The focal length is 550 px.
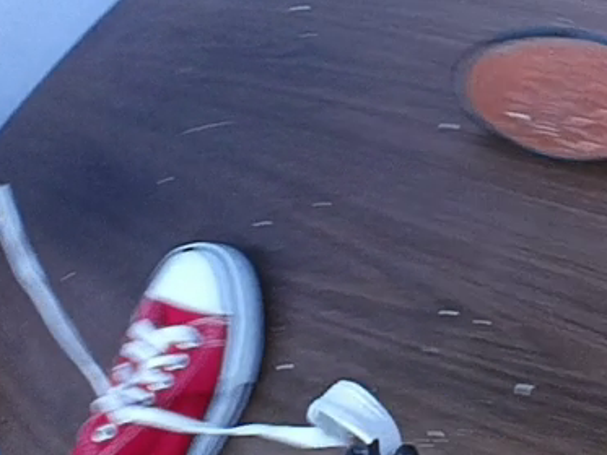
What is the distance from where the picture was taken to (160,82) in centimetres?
57.7

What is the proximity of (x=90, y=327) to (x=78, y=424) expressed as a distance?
0.082m

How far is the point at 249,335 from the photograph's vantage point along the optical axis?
0.347 m

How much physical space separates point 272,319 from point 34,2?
2.091 feet

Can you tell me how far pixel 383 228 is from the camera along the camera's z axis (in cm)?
37.8

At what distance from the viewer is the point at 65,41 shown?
77.0 cm

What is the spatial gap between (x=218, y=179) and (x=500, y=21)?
283 millimetres

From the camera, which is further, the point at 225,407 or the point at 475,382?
the point at 225,407

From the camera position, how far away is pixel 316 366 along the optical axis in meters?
0.342

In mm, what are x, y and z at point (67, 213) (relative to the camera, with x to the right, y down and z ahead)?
(-235, -10, 517)

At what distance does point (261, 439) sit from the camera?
32.9 centimetres

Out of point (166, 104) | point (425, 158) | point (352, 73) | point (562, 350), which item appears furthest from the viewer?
point (166, 104)

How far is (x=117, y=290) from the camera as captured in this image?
0.439m

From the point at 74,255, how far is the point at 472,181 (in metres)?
0.353

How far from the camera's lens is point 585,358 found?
0.279 meters

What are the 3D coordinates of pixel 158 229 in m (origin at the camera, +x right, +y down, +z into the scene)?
(-0.122, 0.003, 0.458)

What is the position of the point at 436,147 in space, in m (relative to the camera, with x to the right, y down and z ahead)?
(0.098, -0.059, 0.396)

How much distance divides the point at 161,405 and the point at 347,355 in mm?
118

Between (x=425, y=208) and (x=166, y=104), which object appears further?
(x=166, y=104)

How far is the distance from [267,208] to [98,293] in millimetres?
163

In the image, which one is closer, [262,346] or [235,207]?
[262,346]

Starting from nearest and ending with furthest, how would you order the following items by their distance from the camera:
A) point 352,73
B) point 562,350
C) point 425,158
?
point 562,350, point 425,158, point 352,73

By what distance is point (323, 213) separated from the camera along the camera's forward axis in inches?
15.88
